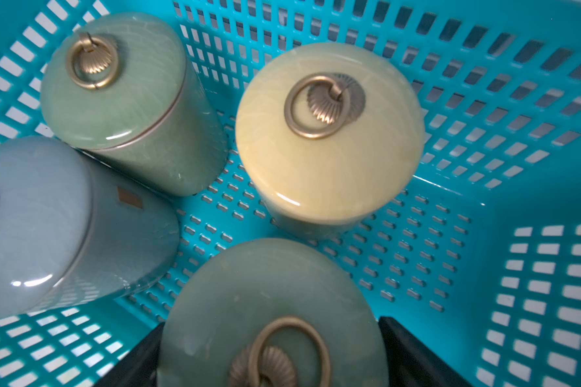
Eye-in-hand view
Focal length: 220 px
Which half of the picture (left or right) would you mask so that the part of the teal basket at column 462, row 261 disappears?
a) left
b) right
b

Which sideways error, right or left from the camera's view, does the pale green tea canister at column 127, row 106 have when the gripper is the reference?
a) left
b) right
a

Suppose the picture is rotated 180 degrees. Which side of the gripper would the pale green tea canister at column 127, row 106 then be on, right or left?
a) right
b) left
a

